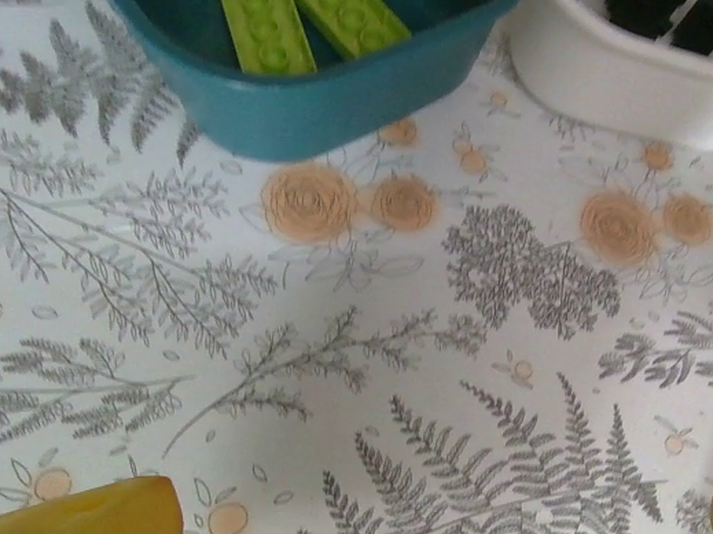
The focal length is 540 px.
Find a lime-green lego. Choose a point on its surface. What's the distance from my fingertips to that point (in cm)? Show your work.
Where the fingertips would meet: pixel (445, 498), depth ≈ 9.4 cm
Lime-green lego: pixel (269, 40), depth ≈ 23.6 cm
Ahead = object depth - fingertip depth = 23.6 - 9.4 = 14.2 cm
Right of the fingertips ≈ -7.5 cm
Down from the fingertips ≈ -15.1 cm
Total distance = √(ahead² + right² + down²) = √(14.2² + (-7.5)² + (-15.1)²) = 22.0 cm
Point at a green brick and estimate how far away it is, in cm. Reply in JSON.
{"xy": [352, 17], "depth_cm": 25.3}
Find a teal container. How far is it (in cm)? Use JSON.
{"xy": [263, 117], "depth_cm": 19.0}
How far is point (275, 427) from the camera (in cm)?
19.8
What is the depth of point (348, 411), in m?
0.205
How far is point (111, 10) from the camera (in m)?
0.243
